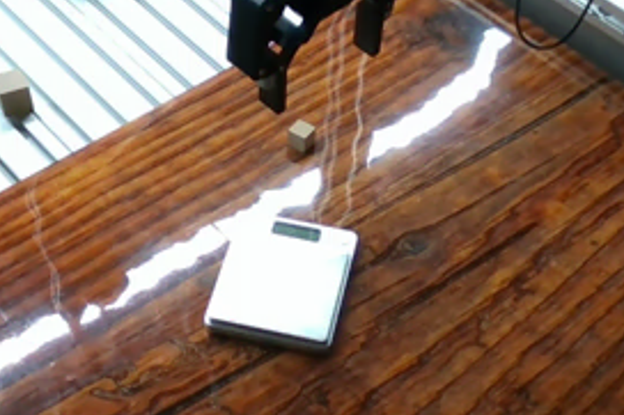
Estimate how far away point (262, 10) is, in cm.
63.7
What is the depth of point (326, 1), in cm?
66.2
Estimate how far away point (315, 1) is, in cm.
66.0
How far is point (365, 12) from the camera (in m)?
0.739
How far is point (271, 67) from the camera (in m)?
0.682
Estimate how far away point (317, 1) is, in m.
0.659
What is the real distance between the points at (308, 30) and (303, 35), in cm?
0.4
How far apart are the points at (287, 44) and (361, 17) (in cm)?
9.4
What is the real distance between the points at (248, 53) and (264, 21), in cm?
2.5
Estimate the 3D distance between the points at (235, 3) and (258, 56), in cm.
3.5
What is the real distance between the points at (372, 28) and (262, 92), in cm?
9.7
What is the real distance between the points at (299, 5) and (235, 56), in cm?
5.1
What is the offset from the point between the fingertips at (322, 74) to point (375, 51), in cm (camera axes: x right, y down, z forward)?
3.8, -1.8, 1.1
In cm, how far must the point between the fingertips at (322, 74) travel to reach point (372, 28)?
4.8
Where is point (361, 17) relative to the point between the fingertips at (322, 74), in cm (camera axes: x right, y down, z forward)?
2.7, -4.1, 0.2
